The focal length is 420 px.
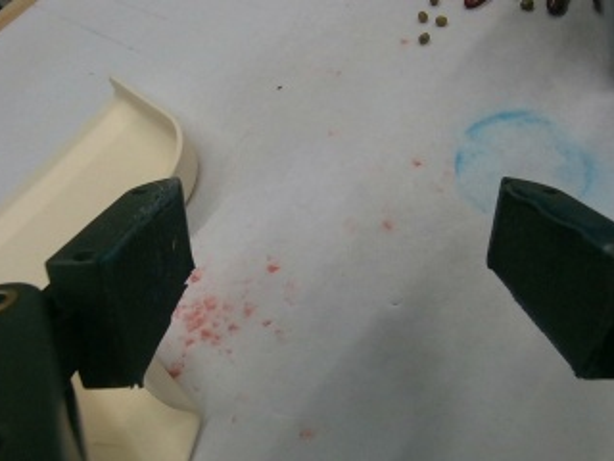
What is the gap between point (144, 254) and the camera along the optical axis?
85 millimetres

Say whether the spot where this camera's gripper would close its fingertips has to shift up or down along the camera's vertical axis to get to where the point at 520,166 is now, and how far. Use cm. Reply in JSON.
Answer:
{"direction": "up", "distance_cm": 1.9}

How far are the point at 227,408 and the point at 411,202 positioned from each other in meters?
0.10

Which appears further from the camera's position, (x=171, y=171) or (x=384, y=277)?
(x=171, y=171)

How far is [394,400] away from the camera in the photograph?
0.12 metres

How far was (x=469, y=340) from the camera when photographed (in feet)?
0.41

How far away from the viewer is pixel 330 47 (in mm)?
211

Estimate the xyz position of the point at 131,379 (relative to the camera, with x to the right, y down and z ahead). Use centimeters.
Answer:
(-3.3, 2.8, 7.9)

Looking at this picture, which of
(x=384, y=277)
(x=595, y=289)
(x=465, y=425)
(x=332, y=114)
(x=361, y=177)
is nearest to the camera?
(x=595, y=289)

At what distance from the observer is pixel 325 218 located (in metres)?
0.16

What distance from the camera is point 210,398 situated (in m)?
0.14

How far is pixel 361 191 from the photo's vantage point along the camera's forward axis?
164 mm

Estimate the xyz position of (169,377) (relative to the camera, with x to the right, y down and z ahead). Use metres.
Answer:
(-0.048, 0.051, 0.146)

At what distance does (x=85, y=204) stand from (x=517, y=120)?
0.20m

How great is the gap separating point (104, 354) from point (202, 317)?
81mm

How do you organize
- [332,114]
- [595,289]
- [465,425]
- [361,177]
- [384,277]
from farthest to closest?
[332,114] → [361,177] → [384,277] → [465,425] → [595,289]

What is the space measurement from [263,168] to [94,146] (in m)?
0.10

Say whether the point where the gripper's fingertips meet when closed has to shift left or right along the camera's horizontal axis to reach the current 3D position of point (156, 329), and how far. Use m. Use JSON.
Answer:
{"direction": "left", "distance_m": 0.040}

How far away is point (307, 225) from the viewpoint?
16.3 cm

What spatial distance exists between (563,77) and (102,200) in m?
0.21

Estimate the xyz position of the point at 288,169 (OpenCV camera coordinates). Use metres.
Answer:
(-0.008, -0.026, 0.180)

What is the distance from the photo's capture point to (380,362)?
13.1 centimetres

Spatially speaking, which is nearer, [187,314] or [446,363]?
[446,363]

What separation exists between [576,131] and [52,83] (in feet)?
0.98

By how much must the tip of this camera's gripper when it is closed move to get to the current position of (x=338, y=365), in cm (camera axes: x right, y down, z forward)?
(0.2, 4.8, 2.7)

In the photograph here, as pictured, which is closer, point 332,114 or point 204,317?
point 204,317

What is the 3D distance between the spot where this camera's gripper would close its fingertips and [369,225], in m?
0.05
